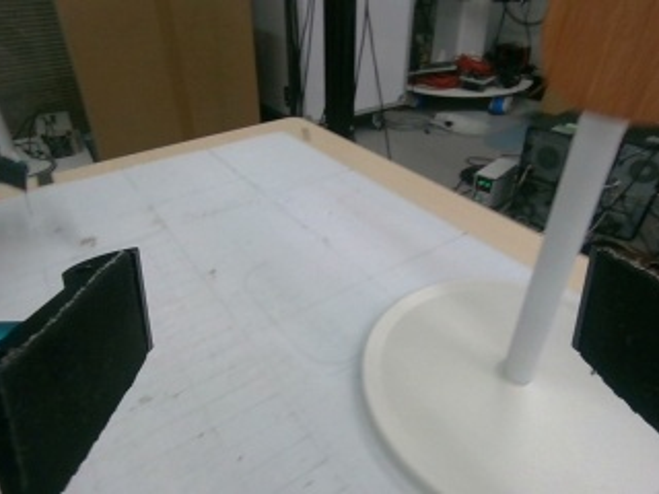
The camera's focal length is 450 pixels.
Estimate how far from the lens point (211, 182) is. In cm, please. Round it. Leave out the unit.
59
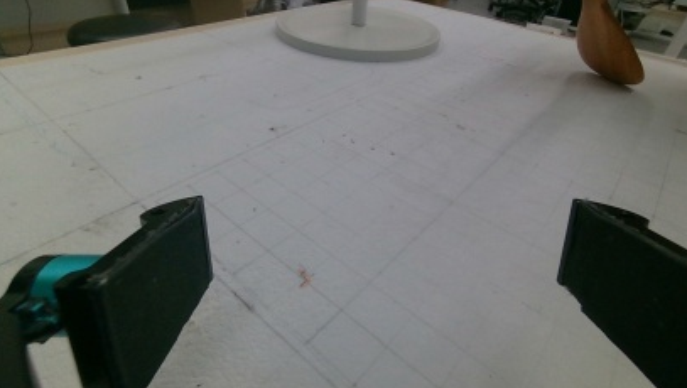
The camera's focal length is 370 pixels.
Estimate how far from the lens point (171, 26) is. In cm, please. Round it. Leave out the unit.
111
